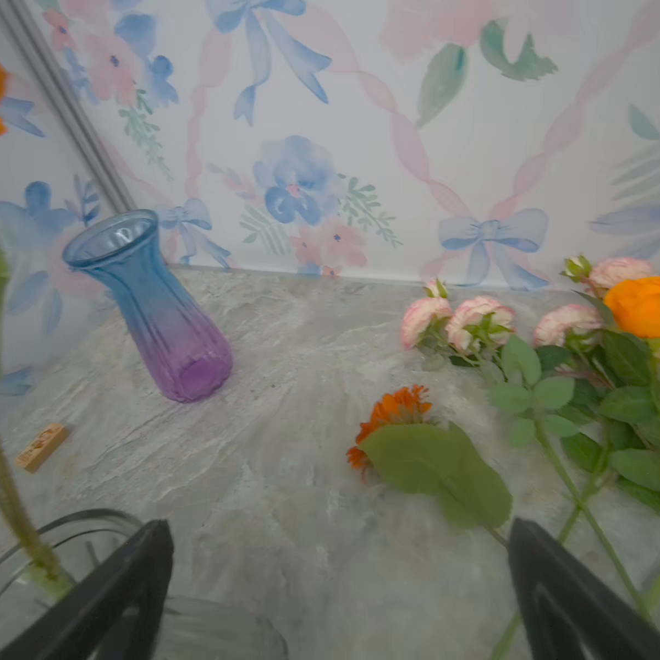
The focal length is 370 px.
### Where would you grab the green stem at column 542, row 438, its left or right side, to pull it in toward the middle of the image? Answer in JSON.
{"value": "left"}

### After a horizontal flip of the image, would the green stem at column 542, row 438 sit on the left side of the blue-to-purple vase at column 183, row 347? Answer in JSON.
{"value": "yes"}

